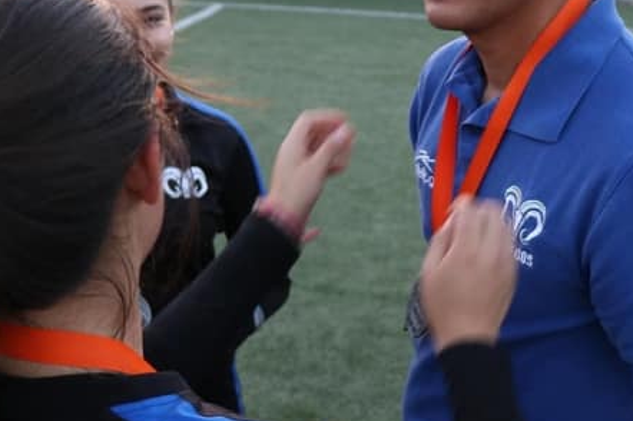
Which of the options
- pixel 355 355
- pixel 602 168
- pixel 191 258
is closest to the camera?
pixel 602 168

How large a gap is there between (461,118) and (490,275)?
73cm

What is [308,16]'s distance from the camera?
1415cm

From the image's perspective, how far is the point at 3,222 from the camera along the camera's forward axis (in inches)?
50.7

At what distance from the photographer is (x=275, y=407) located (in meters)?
4.98

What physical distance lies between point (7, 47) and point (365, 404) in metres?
3.92

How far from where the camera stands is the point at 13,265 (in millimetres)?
1300

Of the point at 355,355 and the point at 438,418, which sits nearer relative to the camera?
the point at 438,418

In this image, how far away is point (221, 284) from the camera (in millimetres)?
1825

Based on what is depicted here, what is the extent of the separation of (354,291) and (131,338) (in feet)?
15.6

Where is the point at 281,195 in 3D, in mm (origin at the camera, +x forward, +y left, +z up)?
(1881, 58, 25)

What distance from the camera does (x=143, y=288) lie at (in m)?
2.98

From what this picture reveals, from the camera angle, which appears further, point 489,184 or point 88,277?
point 489,184

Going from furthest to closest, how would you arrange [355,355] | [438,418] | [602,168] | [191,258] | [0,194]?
[355,355], [191,258], [438,418], [602,168], [0,194]

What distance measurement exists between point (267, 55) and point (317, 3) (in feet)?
12.1

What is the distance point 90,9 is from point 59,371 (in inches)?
17.3

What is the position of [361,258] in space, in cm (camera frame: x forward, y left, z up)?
(662, -26, -28)

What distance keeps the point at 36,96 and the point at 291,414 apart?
379 cm

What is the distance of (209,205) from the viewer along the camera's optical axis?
3125 millimetres

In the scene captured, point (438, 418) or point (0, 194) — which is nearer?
point (0, 194)

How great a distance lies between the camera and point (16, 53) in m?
1.30

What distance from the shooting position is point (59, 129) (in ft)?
4.26

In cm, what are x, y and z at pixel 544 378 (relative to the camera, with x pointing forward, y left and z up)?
(183, -37, -27)
